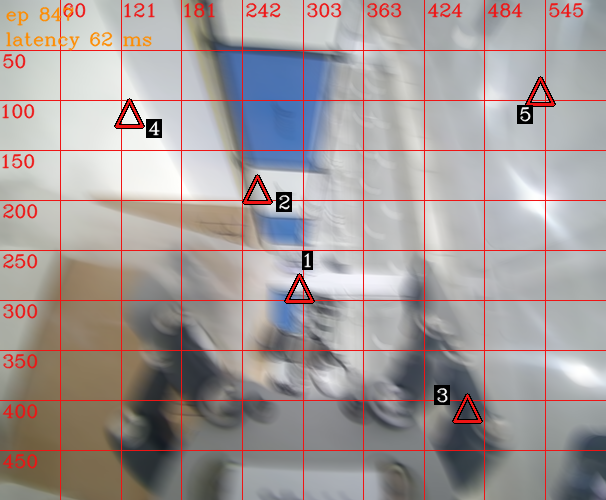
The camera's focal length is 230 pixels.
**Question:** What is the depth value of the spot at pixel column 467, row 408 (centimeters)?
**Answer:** 7 cm.

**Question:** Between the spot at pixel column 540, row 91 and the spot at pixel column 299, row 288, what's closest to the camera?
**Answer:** The spot at pixel column 540, row 91.

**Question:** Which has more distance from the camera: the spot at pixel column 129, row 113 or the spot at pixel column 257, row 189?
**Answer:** The spot at pixel column 257, row 189.

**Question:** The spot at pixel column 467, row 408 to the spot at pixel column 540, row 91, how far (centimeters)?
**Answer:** 452 cm.

